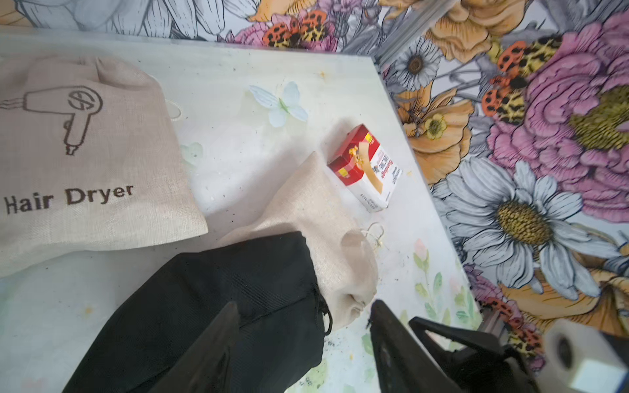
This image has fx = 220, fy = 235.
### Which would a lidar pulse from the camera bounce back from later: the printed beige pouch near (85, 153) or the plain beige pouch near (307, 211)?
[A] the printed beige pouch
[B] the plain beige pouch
[B] the plain beige pouch

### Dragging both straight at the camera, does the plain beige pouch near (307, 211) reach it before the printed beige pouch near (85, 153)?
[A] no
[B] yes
[A] no

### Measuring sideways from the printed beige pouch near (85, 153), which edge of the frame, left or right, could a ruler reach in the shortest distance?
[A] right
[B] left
[B] left

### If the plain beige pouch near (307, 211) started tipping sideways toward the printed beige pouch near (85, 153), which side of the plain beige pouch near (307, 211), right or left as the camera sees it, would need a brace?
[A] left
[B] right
[A] left

